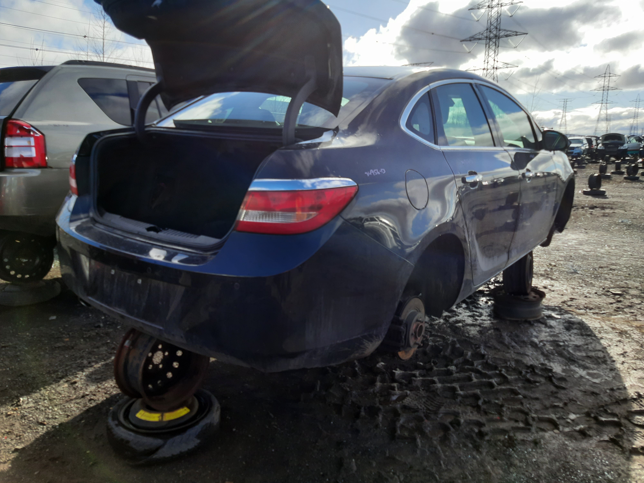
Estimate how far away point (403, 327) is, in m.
2.29
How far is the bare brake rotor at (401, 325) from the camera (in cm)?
236.2
